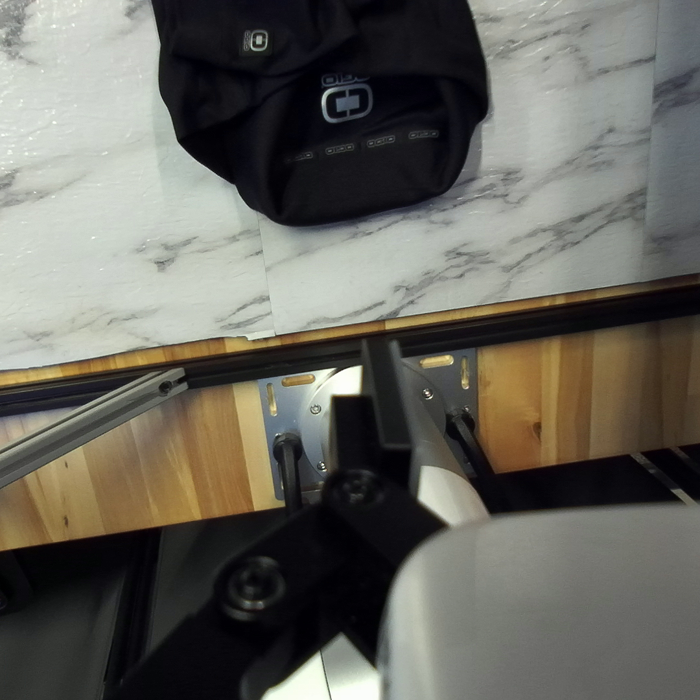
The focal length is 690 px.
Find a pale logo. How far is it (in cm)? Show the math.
Position in the image: (347, 100)
Endpoints: (321, 108), (372, 95)
Span in the image = sqrt((372 - 321)**2 + (108 - 95)**2) = 53 px
True span ~ 3.7 cm
Depth = focal length * true span / span in the image = 690 * 3.7 / 53 = 48.2 cm
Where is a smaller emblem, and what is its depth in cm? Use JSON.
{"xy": [255, 40], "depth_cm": 44.0}
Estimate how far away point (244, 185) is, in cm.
48.2
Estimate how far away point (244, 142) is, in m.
0.47
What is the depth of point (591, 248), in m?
0.55
